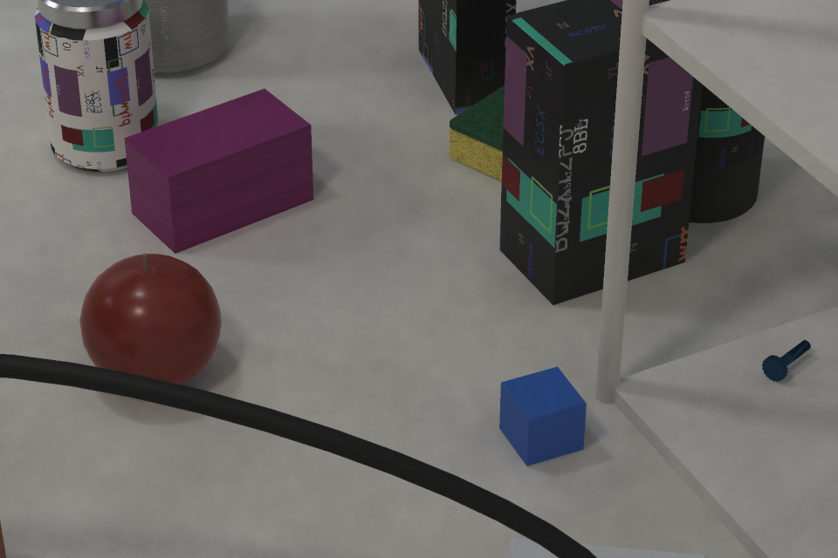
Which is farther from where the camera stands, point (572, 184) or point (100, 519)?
point (572, 184)

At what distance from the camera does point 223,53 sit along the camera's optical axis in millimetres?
1411

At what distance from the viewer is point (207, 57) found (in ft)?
4.547

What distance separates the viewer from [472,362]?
1.135m

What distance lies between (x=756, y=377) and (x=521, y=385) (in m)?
0.137

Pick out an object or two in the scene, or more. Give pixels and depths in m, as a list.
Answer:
- block (219, 169): 1.207 m
- bolt (779, 364): 1.098 m

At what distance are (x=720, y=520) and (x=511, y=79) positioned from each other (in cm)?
27.9

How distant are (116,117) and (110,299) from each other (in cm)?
21.9

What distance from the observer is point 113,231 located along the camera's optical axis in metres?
1.237

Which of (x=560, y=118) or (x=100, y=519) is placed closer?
(x=100, y=519)

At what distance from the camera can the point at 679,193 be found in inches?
46.33

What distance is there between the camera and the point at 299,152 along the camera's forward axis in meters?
1.238

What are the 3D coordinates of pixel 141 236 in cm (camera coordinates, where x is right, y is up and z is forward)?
(-16.8, 2.6, 123.3)

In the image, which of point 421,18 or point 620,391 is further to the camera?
point 421,18

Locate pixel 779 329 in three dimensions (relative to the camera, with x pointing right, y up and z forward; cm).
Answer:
(20.3, -2.8, 114.4)

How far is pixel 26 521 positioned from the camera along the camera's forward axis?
3.380ft

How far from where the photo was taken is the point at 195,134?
1224 millimetres

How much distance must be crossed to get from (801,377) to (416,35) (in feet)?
1.465
